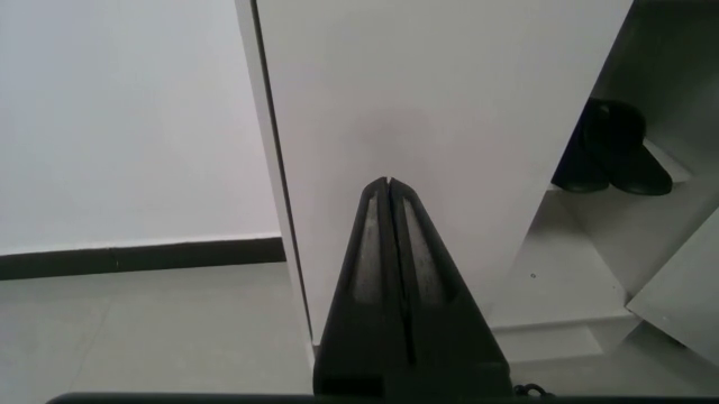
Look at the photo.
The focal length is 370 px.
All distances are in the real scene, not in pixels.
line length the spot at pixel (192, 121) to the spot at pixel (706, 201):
658 mm
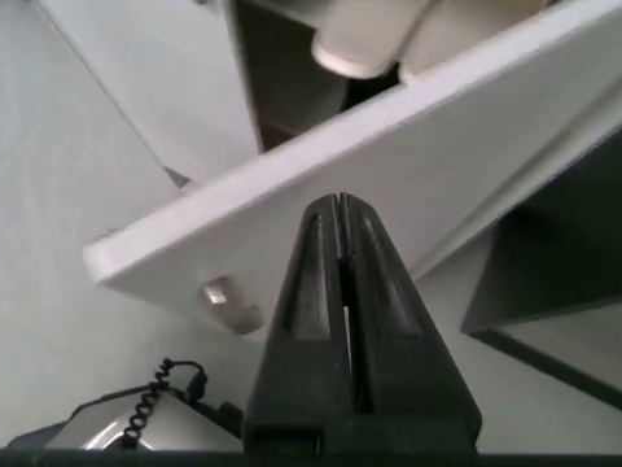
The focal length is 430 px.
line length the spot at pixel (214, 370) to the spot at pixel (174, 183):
421 mm
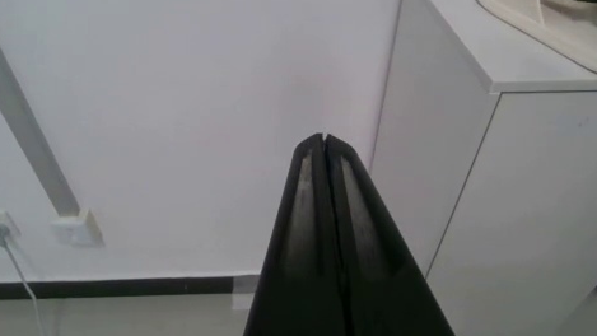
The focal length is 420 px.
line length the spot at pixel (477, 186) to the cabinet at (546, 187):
69 mm
